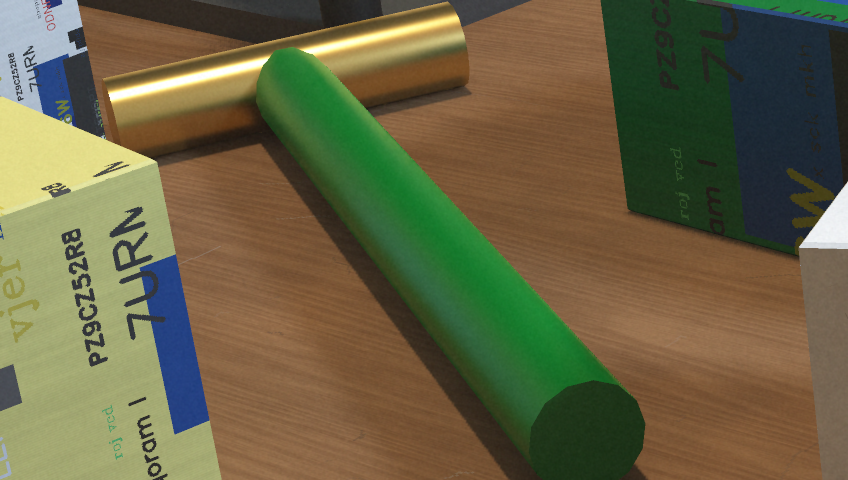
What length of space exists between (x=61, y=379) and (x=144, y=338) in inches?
0.78

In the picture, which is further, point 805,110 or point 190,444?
point 805,110

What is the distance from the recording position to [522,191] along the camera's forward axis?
667mm

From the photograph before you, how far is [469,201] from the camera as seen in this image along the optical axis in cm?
66.6

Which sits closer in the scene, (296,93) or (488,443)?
(488,443)

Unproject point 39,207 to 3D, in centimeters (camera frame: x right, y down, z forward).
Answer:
(-7.6, -0.6, 48.3)

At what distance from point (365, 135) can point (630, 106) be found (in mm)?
74

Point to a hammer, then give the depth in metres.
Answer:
[399, 215], 0.595 metres

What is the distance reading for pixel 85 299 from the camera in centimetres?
49.3

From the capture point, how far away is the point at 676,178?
62.0 cm

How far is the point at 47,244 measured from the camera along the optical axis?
48.5cm

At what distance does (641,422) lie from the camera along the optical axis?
0.492 meters

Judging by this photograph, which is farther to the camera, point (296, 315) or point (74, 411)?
point (296, 315)

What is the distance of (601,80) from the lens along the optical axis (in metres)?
0.748

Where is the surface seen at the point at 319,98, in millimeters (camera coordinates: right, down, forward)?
(-30, -40, 689)

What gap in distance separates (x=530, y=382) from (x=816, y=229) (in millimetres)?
83

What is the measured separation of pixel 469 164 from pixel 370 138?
0.053 metres

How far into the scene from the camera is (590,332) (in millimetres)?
572
